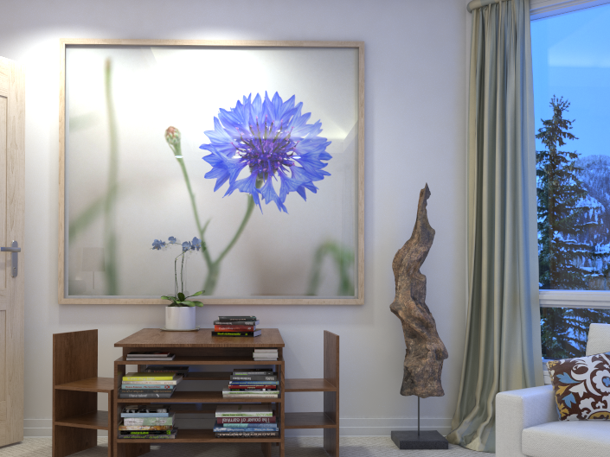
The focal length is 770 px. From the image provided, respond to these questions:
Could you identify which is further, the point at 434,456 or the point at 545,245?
the point at 545,245

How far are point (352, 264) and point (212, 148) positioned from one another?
1011 mm

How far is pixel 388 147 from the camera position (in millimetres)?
4323

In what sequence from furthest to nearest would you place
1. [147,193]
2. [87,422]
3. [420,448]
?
[147,193]
[420,448]
[87,422]

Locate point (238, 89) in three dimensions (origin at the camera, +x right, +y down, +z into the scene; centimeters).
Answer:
(-37, -77, 427)

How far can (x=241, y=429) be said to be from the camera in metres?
3.29

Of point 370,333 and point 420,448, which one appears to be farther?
point 370,333

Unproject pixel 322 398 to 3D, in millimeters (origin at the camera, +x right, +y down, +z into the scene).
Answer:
(96, 946, 4218)

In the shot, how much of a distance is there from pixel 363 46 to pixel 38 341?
2429 mm

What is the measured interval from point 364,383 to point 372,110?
5.00ft

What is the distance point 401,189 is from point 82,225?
177 cm

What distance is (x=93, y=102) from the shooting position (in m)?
4.22

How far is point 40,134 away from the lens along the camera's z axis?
13.8ft

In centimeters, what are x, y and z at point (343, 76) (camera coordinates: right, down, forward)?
(21, -84, 432)

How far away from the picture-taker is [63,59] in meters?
4.20

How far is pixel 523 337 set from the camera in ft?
13.1

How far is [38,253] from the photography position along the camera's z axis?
416cm

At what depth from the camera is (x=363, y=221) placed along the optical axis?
4.26 m

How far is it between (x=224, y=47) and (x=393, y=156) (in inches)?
44.0

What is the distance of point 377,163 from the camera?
4314 mm

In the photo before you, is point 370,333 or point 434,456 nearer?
point 434,456

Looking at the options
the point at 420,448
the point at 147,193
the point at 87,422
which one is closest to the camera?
the point at 87,422

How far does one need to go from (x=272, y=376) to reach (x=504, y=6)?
235cm
